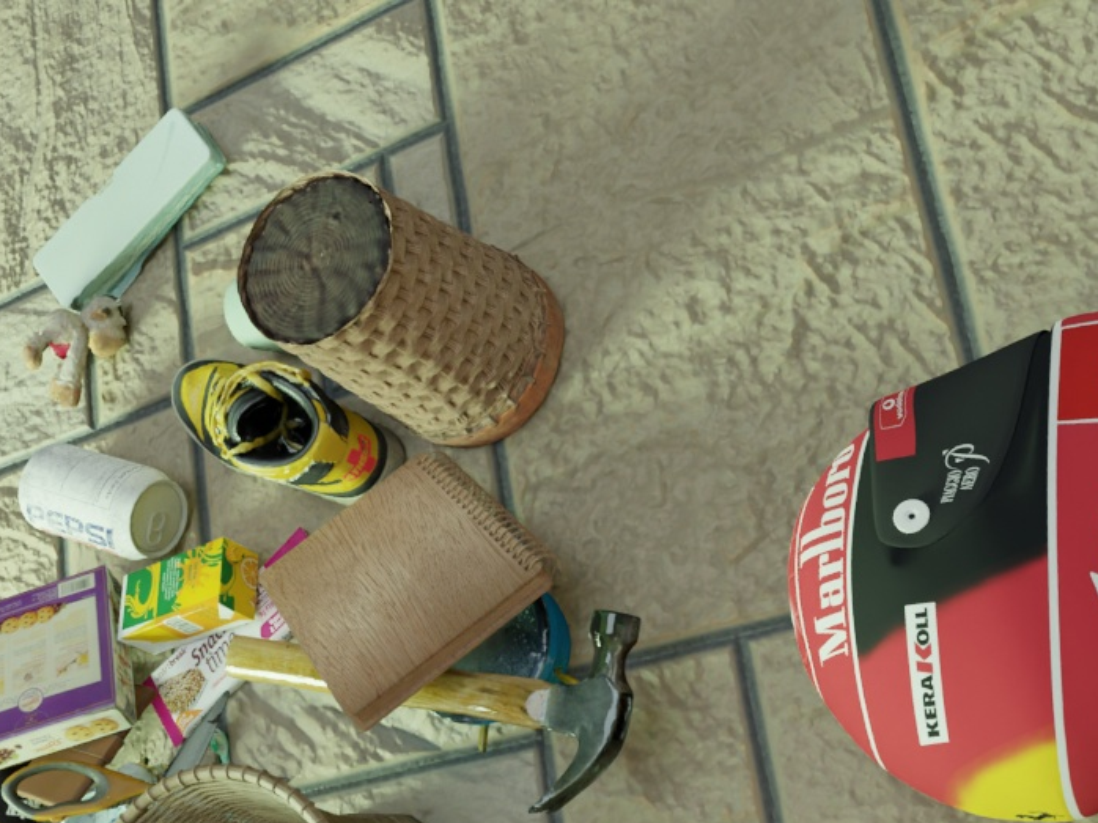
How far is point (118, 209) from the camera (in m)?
1.250
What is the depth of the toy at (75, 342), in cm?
128.7
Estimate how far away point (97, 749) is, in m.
1.173
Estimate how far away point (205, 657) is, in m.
1.145
